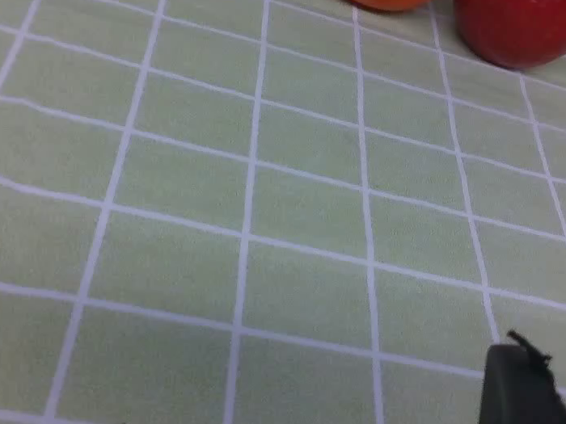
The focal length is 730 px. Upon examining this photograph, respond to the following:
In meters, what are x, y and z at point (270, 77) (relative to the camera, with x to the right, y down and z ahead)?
(-0.005, -0.058, 0.314)

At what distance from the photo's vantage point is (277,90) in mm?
310

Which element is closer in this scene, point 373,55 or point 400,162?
point 400,162

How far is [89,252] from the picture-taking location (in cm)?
22.7

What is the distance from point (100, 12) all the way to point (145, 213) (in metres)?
0.110

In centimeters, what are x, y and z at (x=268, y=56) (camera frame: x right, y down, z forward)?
(-0.6, -6.9, 32.4)

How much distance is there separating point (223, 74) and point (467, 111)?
0.393 ft

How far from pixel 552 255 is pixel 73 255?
187 millimetres

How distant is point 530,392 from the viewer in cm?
9.7

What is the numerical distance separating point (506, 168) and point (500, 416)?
243 mm

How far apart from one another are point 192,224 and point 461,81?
0.591 ft

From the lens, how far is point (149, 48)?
30.2cm

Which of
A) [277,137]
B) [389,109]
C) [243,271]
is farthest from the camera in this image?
[389,109]

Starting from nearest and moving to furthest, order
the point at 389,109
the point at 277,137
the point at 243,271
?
the point at 243,271 < the point at 277,137 < the point at 389,109

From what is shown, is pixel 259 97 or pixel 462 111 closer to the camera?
pixel 259 97

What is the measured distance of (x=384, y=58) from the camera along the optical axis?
35.3cm

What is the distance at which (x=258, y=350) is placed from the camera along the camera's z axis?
0.221 metres

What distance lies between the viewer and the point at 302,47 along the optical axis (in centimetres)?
33.8

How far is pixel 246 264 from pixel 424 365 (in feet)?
0.220

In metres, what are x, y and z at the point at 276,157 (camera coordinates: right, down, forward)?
(-0.003, -0.021, 0.281)

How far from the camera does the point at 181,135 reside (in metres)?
0.273

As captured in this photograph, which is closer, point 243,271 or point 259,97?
point 243,271

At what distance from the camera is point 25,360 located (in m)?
0.197
